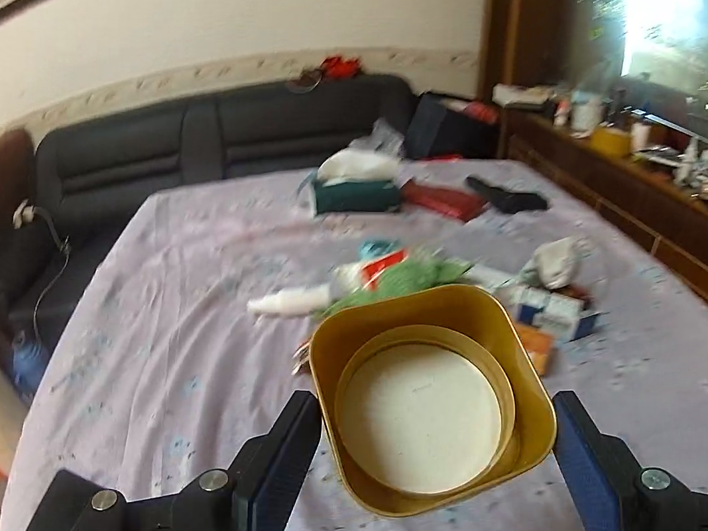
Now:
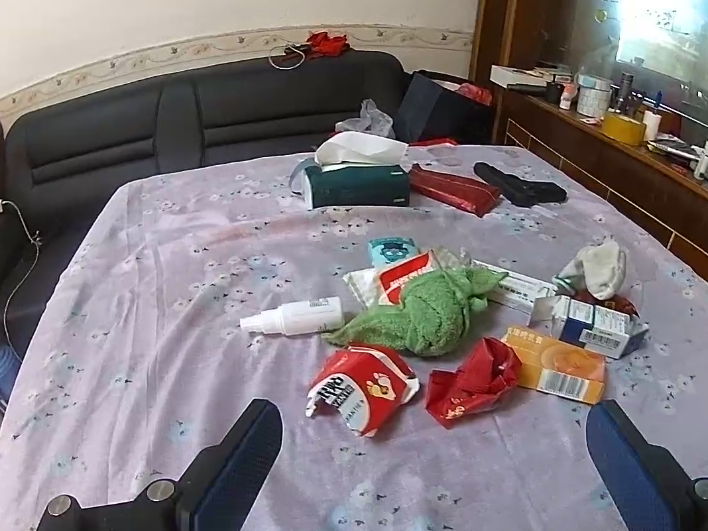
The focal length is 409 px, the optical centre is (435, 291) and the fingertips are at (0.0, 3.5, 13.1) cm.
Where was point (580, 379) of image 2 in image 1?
[526, 352]
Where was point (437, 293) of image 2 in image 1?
[404, 279]
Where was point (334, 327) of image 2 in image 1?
[322, 307]
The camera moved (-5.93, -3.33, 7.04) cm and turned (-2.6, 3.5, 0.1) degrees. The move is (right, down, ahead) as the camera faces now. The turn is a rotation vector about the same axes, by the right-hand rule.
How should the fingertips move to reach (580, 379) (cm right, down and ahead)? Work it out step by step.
Same point in image 1: (526, 352)
Lens distortion: too large to triangulate
Depth by eye ≈ 32.9 cm
Right of the camera ≈ 12.4 cm
Down from the camera ≈ 7.6 cm
Offset = (right, down, depth) − fingertips = (12.4, 7.6, 32.9) − (0.0, 3.5, 13.1) = (12.4, 4.1, 19.8) cm
Between the fingers? no
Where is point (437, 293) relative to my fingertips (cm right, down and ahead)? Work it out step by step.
Same point in image 1: (404, 279)
Lens distortion: small
With the camera's turn undone = (404, 279) rotated by (2.6, -3.5, -0.1) degrees = (379, 260)
Shift in x = 379 − 437 = -58 px
Pixels from centre = 379 − 435 = -56 px
Depth = (focal length × move right − pixels from centre × move ahead) / shift = (409 × (-5.93) − (-56) × 7.04) / (-58) = (-2425.37 − (-394.24)) / (-58) = -2031.13 / (-58) = 35.0 cm
Right of the camera = (x − centre x) × depth / focal length = (437 − 435) × 35.0 / 409 = 0.2 cm
Down from the camera = (y − centre y) × depth / focal length = (293 − 291) × 35.0 / 409 = 0.2 cm
Offset = (right, down, depth) − fingertips = (0.2, 0.2, 35.0) − (0.0, 3.5, 13.1) = (0.2, -3.3, 21.9) cm
Between the fingers? no
